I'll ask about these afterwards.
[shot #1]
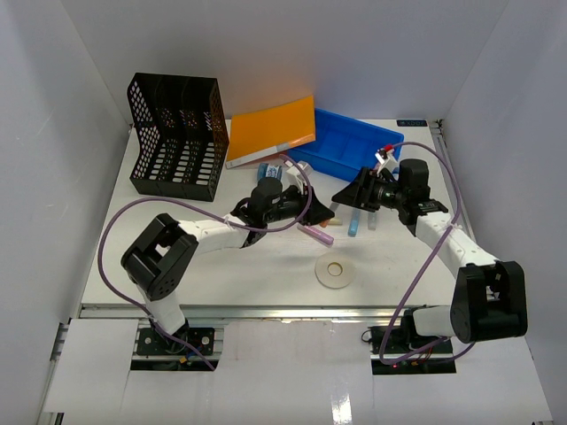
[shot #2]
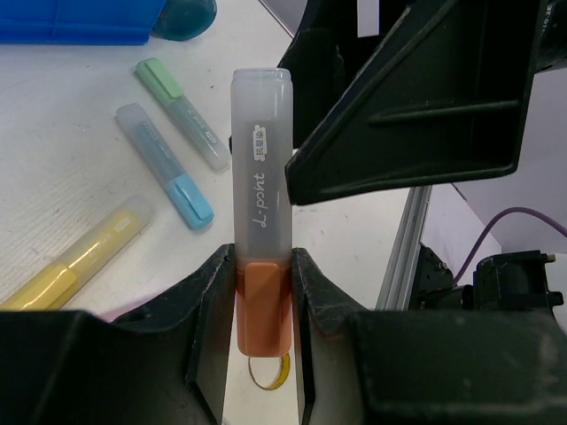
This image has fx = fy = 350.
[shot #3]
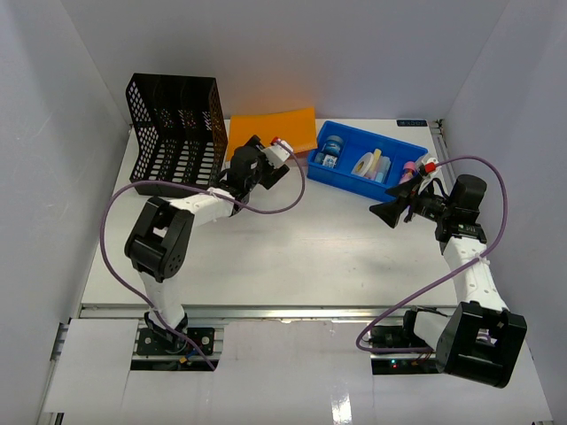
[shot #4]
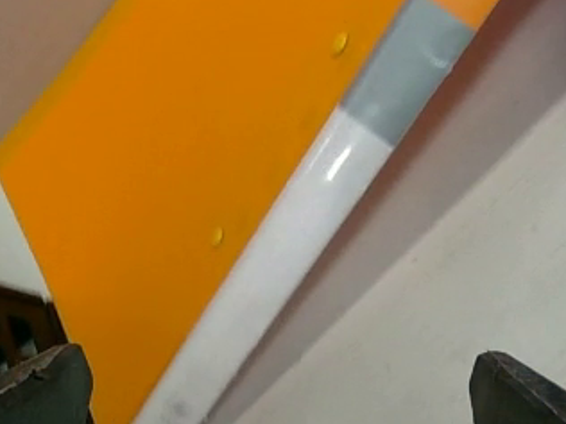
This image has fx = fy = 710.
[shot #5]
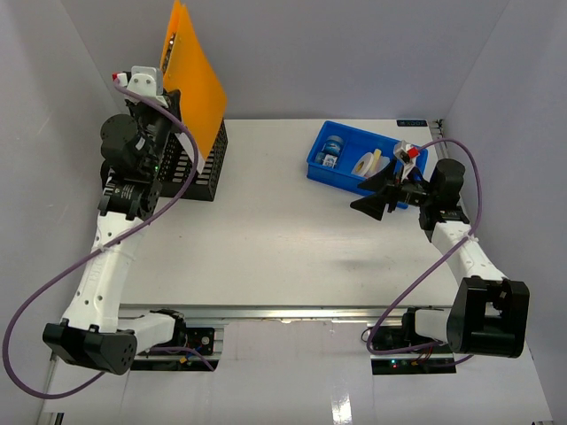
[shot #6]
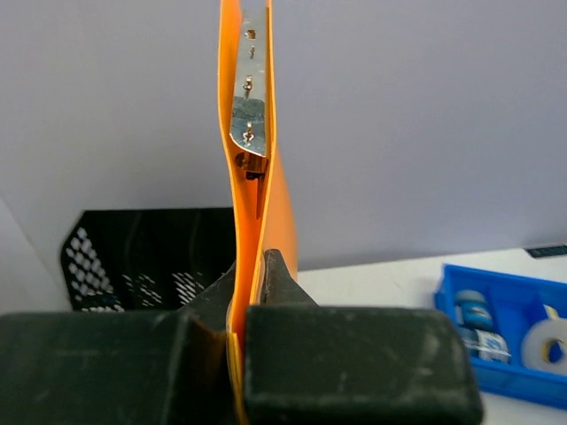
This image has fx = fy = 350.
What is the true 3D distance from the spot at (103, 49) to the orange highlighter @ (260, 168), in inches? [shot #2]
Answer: The 3D distance between the spot at (103, 49) and the orange highlighter @ (260, 168) comes to 10.2 inches.
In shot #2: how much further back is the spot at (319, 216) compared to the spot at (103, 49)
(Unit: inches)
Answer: The extra depth of the spot at (319, 216) over the spot at (103, 49) is 3.7 inches.
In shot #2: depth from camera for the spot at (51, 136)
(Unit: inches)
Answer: In camera coordinates, the spot at (51, 136) has a depth of 9.9 inches.
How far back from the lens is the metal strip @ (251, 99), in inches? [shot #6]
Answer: The distance from the camera to the metal strip @ (251, 99) is 4.5 inches.
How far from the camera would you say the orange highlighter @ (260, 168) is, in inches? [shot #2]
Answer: The orange highlighter @ (260, 168) has a depth from the camera of 5.3 inches.
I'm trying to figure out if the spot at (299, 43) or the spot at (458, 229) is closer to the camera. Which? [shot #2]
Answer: Of the two, the spot at (299, 43) and the spot at (458, 229), the one nearest the camera is the spot at (299, 43).
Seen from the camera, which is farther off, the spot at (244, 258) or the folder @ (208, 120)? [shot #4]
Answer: Depth comparison of the spot at (244, 258) and the folder @ (208, 120): the farther is the folder @ (208, 120).
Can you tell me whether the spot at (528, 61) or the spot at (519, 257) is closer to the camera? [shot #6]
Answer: The nearer to the camera, of the spot at (528, 61) and the spot at (519, 257), is the spot at (528, 61).
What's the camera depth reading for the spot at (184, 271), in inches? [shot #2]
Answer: The spot at (184, 271) has a depth from the camera of 11.0 inches.
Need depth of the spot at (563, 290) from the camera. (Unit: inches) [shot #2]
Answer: Relative to the camera, the spot at (563, 290) sits at a depth of 12.5 inches.
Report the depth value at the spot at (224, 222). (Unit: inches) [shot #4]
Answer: The camera is separated from the spot at (224, 222) by 10.7 inches.
